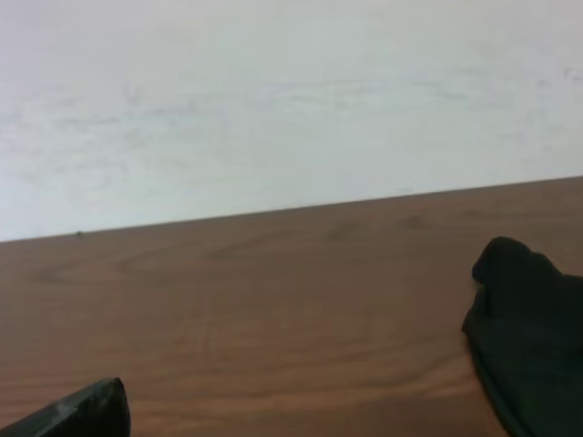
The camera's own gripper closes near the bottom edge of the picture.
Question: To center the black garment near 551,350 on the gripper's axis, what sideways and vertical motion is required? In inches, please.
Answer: To line the gripper up with the black garment near 551,350 in its own frame, it should move 4.8 inches right and 4.7 inches down.

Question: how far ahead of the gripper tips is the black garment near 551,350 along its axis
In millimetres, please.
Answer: The approach-axis offset between the TCP and the black garment near 551,350 is 182 millimetres.

